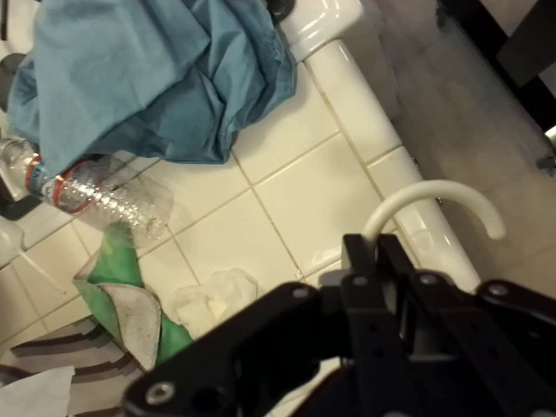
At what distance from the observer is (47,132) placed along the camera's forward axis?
0.422 m

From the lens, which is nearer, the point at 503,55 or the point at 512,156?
the point at 503,55

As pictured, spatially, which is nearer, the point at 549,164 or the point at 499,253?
the point at 549,164

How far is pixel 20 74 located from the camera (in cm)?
46.0

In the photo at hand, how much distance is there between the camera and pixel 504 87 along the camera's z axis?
1172 millimetres

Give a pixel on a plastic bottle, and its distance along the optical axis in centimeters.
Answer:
[96, 191], 45.8 centimeters

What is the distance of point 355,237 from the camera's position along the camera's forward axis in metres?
0.163

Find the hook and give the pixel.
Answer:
(438,188)

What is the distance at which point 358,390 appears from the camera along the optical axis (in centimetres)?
7.7

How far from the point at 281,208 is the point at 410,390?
37.6 cm

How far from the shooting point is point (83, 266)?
0.522m

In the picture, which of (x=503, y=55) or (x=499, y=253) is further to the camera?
(x=499, y=253)

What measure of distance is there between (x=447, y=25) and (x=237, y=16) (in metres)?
1.058

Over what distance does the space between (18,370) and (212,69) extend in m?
0.329

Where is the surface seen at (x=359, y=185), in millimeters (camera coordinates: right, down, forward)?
(82, -23, 423)

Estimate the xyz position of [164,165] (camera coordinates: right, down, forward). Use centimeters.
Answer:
(-12.7, -4.8, 48.3)

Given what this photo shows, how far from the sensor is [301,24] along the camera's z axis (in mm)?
423

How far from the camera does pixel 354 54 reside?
43.4 centimetres

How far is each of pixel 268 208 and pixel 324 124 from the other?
0.105 metres
